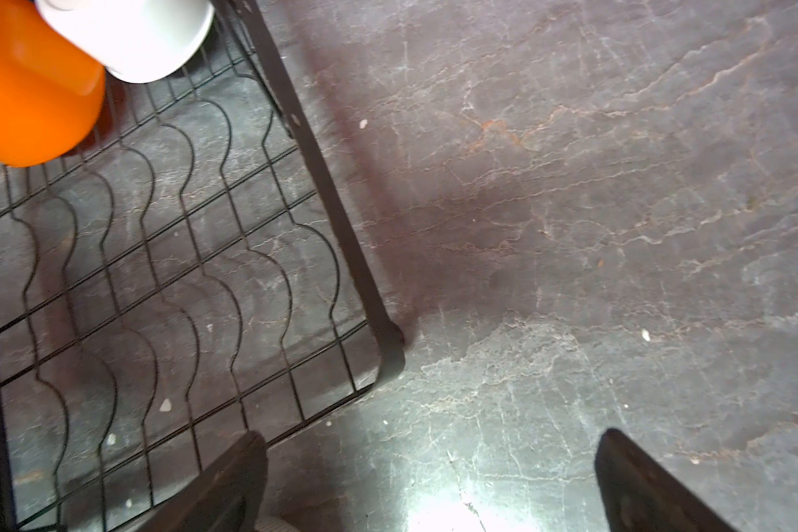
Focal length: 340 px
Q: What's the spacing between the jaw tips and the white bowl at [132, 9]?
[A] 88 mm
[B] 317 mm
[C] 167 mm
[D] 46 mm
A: B
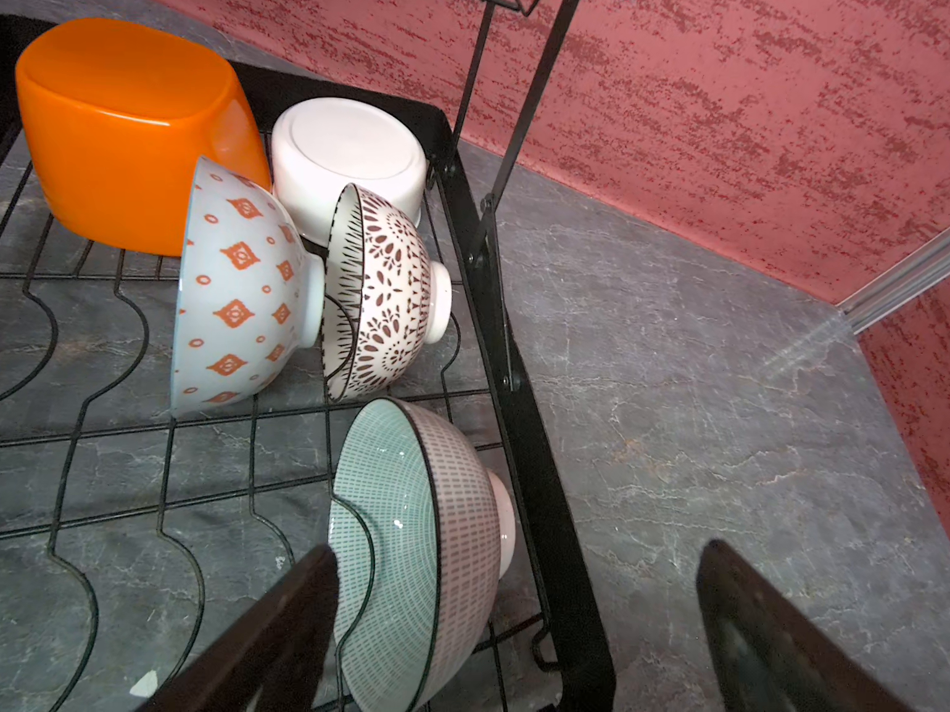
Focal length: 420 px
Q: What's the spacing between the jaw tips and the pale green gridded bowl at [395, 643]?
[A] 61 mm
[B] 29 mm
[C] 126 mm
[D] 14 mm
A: C
